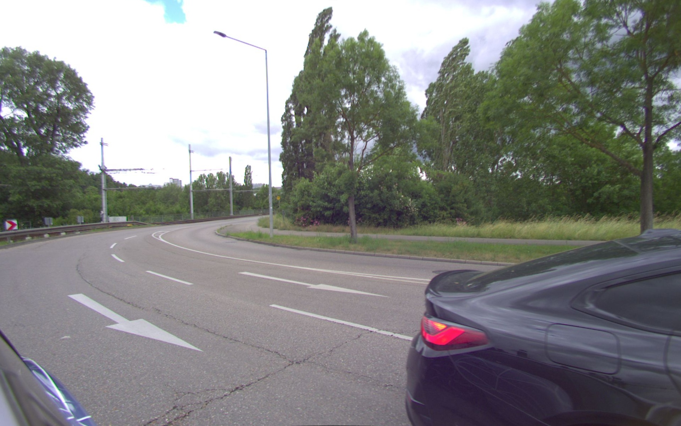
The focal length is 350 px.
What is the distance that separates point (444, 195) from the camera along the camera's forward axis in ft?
86.4

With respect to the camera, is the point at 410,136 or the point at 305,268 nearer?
the point at 305,268

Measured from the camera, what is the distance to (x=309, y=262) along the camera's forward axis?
1237 cm

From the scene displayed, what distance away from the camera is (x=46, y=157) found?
48824 millimetres

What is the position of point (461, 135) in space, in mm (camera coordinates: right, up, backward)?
(13197, 7729, -36934)

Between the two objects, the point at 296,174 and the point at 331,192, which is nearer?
the point at 331,192

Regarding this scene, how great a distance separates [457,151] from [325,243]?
31.5 m

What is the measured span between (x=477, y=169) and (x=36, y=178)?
186 feet

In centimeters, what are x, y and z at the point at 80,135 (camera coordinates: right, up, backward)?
(-3860, 1118, -5360)

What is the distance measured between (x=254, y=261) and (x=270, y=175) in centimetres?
950

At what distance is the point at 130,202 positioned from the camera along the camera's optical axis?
66764 millimetres

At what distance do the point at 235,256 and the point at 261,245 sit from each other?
5.08m

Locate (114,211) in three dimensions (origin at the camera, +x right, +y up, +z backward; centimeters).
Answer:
(-3384, 11, -5417)

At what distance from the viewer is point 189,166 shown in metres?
61.9

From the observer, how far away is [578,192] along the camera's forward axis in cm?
3869

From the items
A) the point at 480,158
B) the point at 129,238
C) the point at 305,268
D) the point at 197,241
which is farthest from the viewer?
the point at 480,158

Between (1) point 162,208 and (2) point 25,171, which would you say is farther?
(1) point 162,208

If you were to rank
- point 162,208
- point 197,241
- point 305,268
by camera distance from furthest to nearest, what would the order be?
point 162,208 → point 197,241 → point 305,268

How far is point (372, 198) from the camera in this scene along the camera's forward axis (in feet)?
79.7

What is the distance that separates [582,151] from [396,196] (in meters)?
22.0

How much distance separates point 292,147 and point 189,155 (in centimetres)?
2482

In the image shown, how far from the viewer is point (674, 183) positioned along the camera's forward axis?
149ft

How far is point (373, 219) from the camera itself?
24.6 meters
